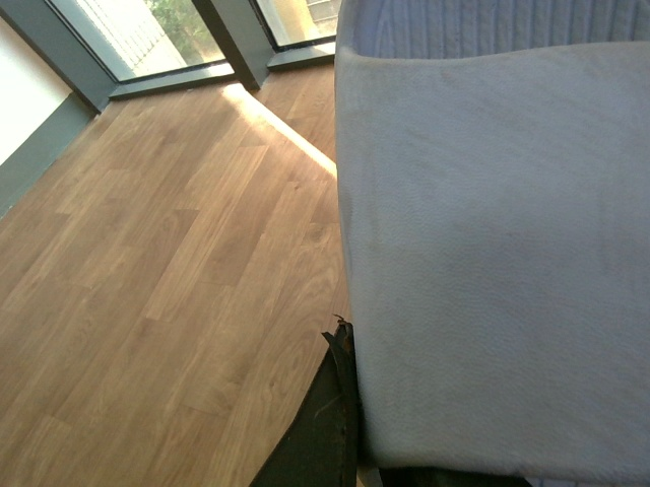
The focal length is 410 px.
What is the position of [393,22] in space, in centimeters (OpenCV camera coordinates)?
(2.0, -6.4, 11.4)

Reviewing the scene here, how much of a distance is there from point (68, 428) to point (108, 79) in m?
1.25

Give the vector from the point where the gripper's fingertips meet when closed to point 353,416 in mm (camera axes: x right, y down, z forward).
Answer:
(-4, 6, -36)

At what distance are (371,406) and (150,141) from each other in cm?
151.9

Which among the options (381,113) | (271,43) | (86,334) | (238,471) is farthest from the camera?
(271,43)

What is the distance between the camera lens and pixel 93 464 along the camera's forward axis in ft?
2.42

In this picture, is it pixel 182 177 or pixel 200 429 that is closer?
pixel 200 429

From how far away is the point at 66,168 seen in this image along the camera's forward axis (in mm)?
1505

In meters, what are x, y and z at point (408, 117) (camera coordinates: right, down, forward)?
(0.017, -0.026, 0.081)

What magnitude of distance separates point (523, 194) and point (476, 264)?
0.050 ft

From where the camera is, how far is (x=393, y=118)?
81mm

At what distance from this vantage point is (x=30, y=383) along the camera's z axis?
36.51 inches

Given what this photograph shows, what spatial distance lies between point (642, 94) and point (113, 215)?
4.414ft

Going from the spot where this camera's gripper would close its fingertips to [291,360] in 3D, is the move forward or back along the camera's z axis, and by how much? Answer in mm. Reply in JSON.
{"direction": "forward", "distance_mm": 610}

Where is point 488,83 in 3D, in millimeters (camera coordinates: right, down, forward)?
(33, -33, 80)

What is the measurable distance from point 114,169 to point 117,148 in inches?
4.93

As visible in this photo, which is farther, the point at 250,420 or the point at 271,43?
the point at 271,43

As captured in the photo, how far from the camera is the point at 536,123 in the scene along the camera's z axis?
74 mm

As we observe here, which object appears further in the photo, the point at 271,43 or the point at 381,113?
the point at 271,43

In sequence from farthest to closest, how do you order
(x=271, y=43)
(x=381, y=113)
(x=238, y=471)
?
1. (x=271, y=43)
2. (x=238, y=471)
3. (x=381, y=113)

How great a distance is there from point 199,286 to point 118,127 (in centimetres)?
101.6

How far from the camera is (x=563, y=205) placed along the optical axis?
0.07m

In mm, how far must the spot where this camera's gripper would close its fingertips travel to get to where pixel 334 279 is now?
681

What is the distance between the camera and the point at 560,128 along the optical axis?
7.3 cm

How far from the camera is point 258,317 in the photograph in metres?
0.80

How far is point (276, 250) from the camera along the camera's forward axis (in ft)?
2.92

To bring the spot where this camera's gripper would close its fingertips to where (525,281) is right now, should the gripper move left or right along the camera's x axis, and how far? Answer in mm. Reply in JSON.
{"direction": "right", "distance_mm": 25}
